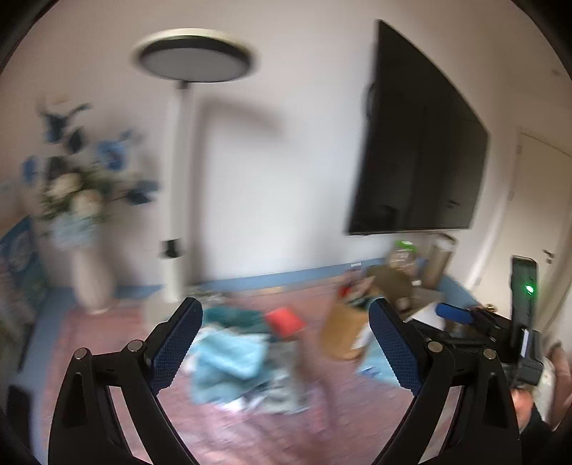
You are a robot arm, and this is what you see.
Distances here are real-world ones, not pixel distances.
Euclidean the spot at pixel (303, 352)–the spot at pixel (425, 241): 0.839 m
Euclidean the spot at pixel (354, 87)–the spot at pixel (262, 348): 0.580 m
Euclidean the spot at pixel (265, 207)–the spot at pixel (260, 241): 0.085 m
the spot at pixel (303, 352) z-depth: 0.352 m
closer to camera (the spot at pixel (265, 207) vs the spot at pixel (425, 241)): the spot at pixel (265, 207)
